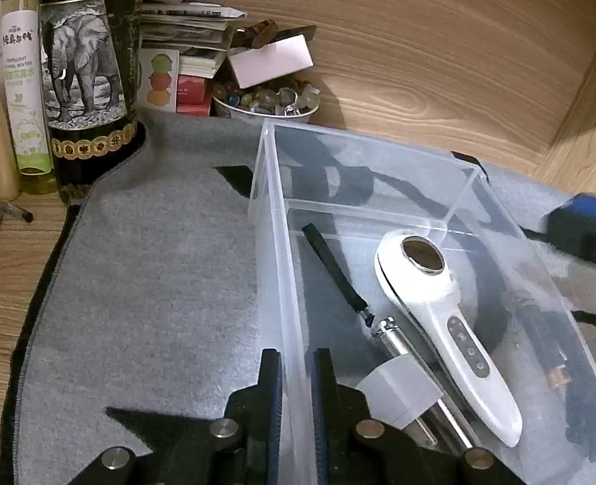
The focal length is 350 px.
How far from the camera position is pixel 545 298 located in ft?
0.543

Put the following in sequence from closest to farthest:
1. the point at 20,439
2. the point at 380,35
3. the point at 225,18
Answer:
the point at 20,439 → the point at 225,18 → the point at 380,35

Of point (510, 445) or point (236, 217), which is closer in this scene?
point (510, 445)

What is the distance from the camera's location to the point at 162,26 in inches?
8.70

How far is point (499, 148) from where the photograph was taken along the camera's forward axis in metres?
0.474

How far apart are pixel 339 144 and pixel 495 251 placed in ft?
0.417

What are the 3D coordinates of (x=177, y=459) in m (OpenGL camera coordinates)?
(-0.026, -0.046, -0.062)

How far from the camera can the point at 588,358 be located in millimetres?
130

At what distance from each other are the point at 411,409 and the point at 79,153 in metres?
0.244

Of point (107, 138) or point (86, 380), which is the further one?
point (107, 138)

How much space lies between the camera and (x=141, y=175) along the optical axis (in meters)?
0.240

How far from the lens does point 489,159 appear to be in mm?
486

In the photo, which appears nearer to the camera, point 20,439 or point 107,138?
point 20,439

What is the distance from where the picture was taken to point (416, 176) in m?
0.239

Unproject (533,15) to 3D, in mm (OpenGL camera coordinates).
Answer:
(313, 314, -320)

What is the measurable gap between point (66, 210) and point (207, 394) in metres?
0.177

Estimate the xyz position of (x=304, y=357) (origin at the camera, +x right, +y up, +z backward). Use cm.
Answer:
(0.2, -3.5, -10.3)

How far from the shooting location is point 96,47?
159 millimetres

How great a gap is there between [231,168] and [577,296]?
37.4 centimetres

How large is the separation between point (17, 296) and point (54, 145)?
0.339ft

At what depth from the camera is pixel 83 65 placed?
0.529 feet

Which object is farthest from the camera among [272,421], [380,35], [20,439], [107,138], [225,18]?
[380,35]

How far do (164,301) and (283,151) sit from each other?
11.5 centimetres
